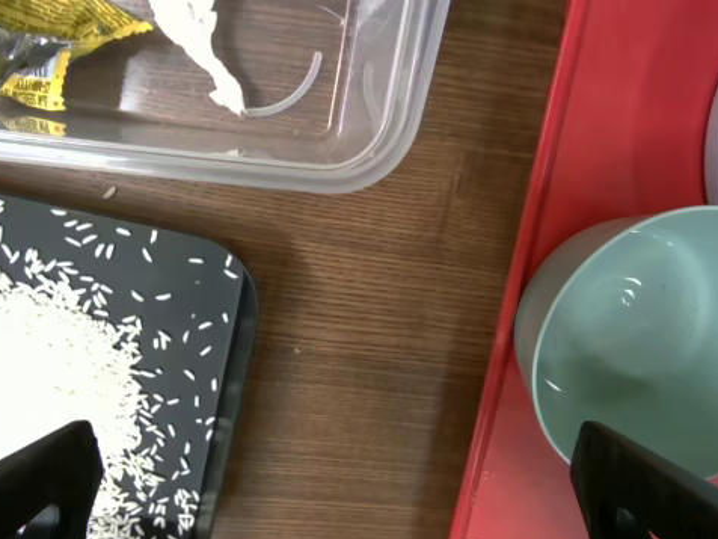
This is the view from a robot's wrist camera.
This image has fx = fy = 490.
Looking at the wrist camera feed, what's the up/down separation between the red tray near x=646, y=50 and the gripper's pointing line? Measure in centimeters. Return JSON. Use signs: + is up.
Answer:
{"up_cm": 6.7}
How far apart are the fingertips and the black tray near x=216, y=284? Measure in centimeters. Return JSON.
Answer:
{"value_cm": 13.4}
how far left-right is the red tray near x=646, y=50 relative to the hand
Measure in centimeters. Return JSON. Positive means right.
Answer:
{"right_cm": 13.1}
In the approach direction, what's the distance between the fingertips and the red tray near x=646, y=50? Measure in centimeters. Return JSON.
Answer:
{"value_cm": 15.7}
